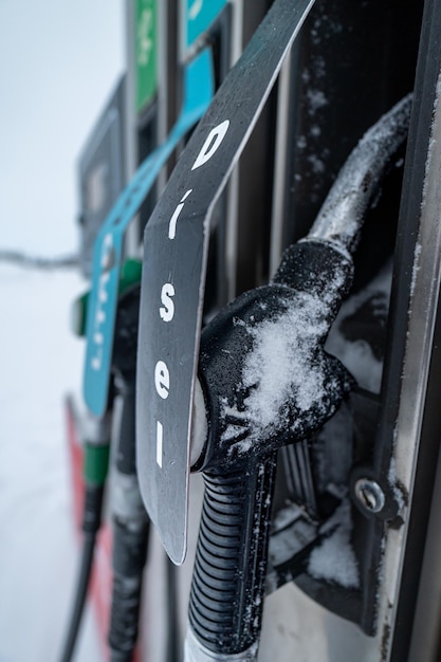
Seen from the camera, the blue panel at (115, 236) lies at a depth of 60.5 centimetres.
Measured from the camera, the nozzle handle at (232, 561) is 43.6 centimetres away.
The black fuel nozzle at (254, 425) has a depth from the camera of 39.2 centimetres.
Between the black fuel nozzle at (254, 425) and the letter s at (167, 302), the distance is 9.0 centimetres.
